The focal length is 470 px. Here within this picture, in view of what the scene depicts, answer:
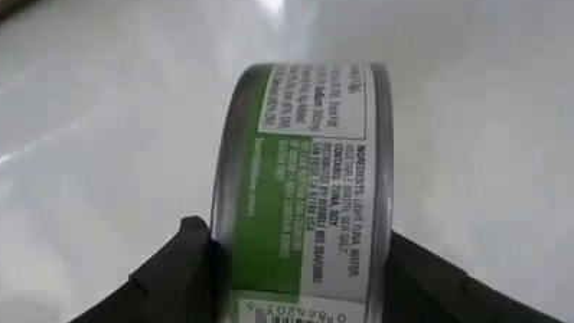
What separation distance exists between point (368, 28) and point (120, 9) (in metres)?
0.11

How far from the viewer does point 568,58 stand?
19.2 centimetres

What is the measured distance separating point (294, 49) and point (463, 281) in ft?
0.49

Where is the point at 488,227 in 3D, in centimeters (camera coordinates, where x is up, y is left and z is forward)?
(-3.1, -9.3, 22.9)

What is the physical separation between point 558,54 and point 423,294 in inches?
6.27

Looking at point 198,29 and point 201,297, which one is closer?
point 201,297

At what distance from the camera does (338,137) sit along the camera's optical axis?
0.297ft

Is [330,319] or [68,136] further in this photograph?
[68,136]

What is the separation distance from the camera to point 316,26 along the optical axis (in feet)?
0.66

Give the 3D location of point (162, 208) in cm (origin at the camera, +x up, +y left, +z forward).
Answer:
(-2.6, 7.1, 25.8)

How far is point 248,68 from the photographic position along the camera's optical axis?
0.11m

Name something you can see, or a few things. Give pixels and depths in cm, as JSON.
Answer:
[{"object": "green-labelled tin", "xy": [305, 222], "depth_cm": 8.5}]

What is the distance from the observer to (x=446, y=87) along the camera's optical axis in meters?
0.20

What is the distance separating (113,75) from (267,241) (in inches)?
6.85

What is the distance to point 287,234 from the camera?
0.09 metres

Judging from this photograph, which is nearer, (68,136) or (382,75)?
(382,75)

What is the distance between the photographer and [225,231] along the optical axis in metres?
0.09

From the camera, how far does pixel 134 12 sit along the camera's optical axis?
0.21 metres
